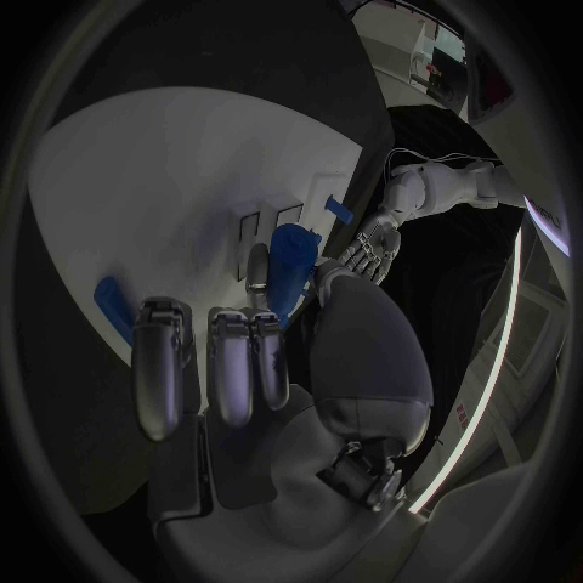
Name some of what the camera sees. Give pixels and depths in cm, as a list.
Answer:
- board [158, 181]: 5.9 cm

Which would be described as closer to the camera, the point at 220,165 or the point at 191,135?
the point at 191,135

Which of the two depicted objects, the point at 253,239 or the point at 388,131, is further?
the point at 388,131

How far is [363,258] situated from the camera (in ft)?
1.162

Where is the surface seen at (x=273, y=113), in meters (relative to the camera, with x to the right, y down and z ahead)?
(-0.010, -0.100, 0.089)

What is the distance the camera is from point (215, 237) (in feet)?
0.362

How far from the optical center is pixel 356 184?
0.345 metres

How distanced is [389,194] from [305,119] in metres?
0.329

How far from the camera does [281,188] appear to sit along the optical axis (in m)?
0.141

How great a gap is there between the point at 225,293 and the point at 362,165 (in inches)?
14.35

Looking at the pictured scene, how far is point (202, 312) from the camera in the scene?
0.454 feet

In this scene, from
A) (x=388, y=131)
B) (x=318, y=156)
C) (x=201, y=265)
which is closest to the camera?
(x=201, y=265)

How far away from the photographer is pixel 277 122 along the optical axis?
9.6cm

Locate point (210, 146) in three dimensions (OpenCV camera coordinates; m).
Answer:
(-0.043, -0.065, 0.072)

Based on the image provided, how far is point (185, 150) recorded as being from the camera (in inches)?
2.43

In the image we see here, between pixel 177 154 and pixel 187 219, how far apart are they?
0.105ft

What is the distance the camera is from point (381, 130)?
0.297m
